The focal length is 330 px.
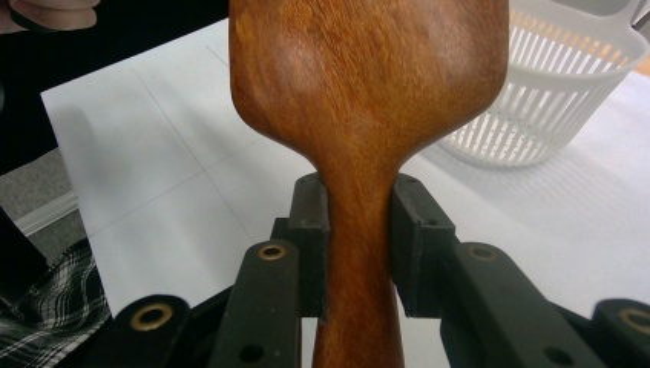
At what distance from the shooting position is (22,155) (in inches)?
47.80

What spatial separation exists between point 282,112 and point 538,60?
28.6 cm

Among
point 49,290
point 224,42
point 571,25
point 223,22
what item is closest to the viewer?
point 571,25

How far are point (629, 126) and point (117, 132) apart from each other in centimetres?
49.0

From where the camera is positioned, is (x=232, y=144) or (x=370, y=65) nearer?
(x=370, y=65)

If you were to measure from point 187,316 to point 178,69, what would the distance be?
420mm

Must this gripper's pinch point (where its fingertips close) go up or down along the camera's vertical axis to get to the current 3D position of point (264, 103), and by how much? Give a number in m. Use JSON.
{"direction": "up", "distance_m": 0.027}

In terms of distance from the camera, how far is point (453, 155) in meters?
0.29

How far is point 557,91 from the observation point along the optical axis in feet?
0.67

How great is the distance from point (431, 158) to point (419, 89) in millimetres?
221

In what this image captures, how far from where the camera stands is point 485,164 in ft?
0.90

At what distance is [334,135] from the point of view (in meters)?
0.08

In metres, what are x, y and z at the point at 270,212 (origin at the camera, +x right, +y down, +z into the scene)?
(-0.044, 0.024, 0.273)

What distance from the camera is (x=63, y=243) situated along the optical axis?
3.644 feet

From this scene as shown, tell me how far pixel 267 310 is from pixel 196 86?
385 mm

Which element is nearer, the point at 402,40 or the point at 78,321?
the point at 402,40

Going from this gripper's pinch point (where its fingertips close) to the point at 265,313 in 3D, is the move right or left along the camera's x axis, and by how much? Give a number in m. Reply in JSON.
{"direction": "left", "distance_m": 0.018}

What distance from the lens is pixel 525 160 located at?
0.26 m

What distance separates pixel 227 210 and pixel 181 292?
0.234 feet

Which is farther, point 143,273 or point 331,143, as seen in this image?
point 143,273

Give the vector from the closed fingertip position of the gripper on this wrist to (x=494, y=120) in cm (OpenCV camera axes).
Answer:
(11.4, -5.2, 12.8)

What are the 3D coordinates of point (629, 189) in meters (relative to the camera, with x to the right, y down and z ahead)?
(0.233, 0.004, 0.253)

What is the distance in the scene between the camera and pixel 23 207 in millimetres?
1210

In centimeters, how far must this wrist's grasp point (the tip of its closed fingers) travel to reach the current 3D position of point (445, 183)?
18.5

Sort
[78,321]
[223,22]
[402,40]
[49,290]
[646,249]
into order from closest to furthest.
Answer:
[402,40] < [646,249] < [78,321] < [49,290] < [223,22]

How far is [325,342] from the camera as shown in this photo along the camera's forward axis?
8.5 cm

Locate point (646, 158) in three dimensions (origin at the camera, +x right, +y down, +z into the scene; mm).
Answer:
(260, -20, 268)
